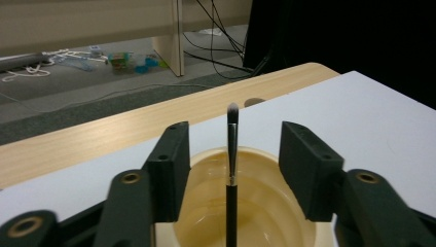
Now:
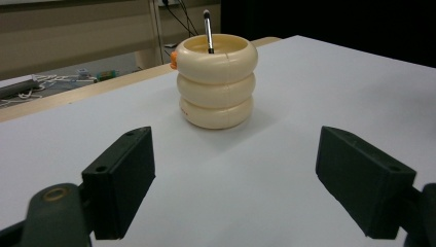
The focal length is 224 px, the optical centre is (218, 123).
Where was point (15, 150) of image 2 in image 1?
out of view
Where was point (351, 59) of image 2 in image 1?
out of view
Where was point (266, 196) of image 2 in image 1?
out of view
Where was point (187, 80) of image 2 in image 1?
out of view
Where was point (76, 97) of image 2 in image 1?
[29, 156]
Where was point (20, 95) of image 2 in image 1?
[27, 68]
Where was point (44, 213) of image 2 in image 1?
on the gripper
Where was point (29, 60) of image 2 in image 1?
[32, 37]
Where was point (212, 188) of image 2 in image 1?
out of view
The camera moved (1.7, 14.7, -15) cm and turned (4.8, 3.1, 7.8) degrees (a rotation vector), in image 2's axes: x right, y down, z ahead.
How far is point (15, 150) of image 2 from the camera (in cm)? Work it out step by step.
Match in image 1: out of view, so can't triangulate
Depth ≈ 26.0 cm
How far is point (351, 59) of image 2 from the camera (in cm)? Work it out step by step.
Match in image 1: out of view, so can't triangulate
Depth ≈ 50.1 cm
